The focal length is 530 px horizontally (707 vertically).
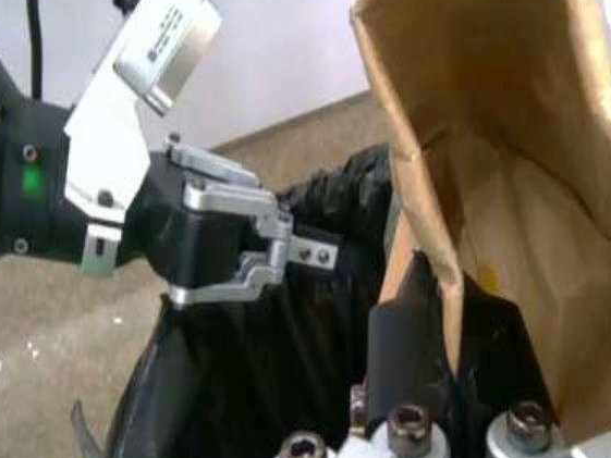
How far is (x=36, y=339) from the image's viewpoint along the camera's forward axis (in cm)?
74.1

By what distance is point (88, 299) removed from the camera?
76.2 cm

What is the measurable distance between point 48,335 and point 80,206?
56.5 cm

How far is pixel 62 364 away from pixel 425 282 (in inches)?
27.18

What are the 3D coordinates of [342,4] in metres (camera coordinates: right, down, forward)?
(0.057, -0.243, 0.794)

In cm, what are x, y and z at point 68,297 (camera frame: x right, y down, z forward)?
(-31.7, 7.2, 76.9)

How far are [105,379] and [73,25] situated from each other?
1.054 ft

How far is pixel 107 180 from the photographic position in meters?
0.244

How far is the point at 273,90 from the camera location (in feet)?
2.724

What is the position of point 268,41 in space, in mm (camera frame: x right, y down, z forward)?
(-48, -197, 784)

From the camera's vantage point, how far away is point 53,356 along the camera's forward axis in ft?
2.383

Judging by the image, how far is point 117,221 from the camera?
246 mm

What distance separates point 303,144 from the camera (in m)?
0.875

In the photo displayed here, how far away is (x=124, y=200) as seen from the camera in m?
0.246

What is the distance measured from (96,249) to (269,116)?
2.032 ft

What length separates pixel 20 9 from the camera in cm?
65.4
